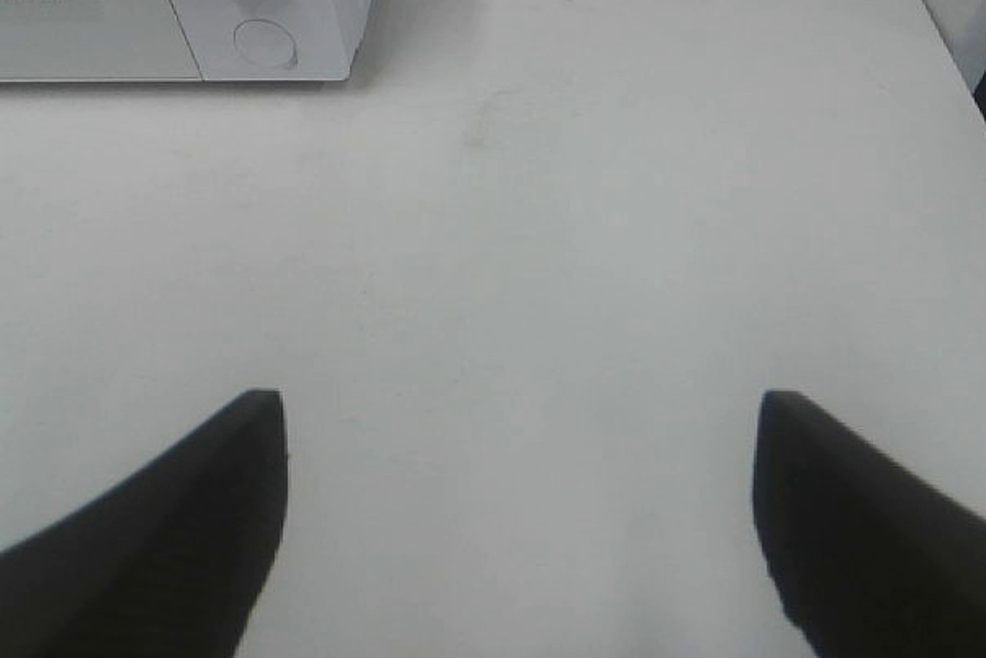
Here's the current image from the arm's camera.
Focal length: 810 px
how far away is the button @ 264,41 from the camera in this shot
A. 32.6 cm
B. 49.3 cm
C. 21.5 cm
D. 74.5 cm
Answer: B
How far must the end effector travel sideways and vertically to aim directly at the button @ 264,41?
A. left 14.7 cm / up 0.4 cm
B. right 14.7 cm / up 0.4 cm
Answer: A
